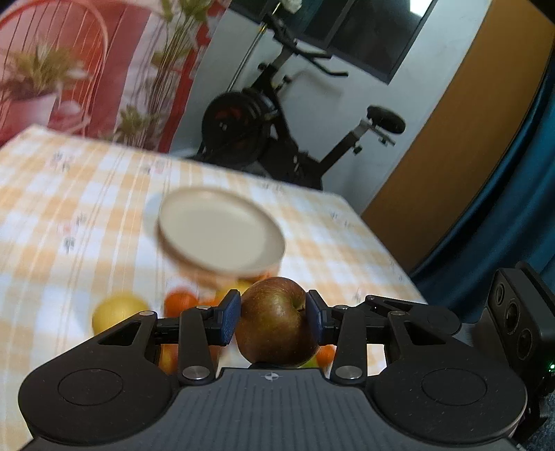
Q1. Depth estimate for the spot at pixel (69, 210), please. Roughly is fine.
A1. Roughly 28 centimetres

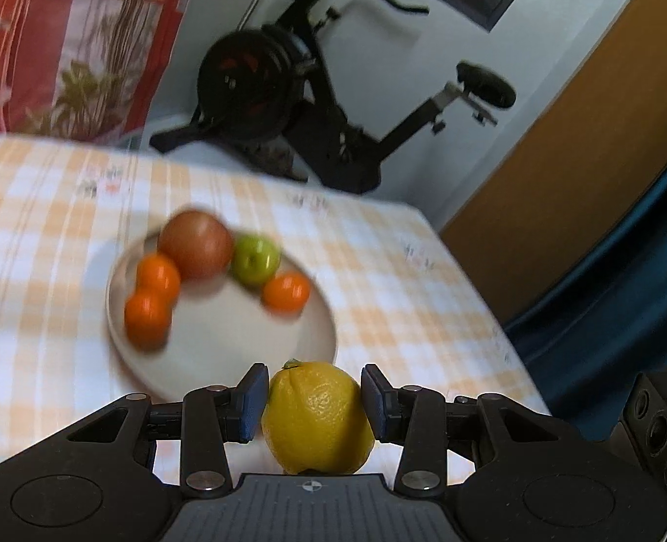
Q2. Depth estimate for the spot at pixel (270, 259), please. Roughly is fine.
A2. Roughly 32 centimetres

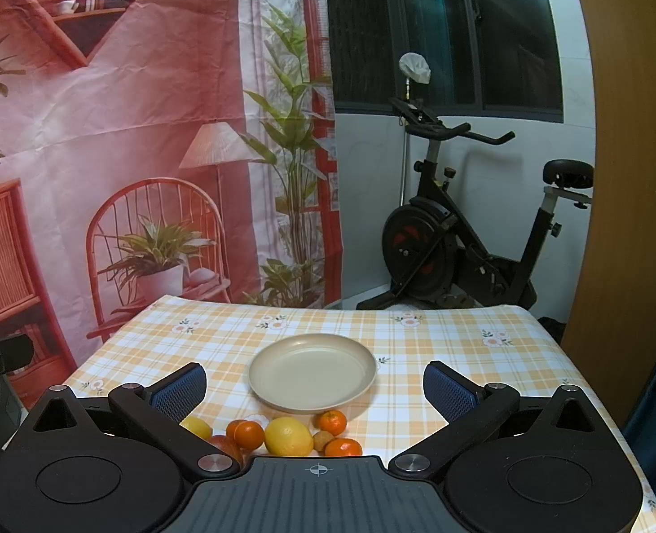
Q3. Depth estimate for the spot at pixel (229, 159), please. Roughly is fine.
A3. Roughly 91 centimetres

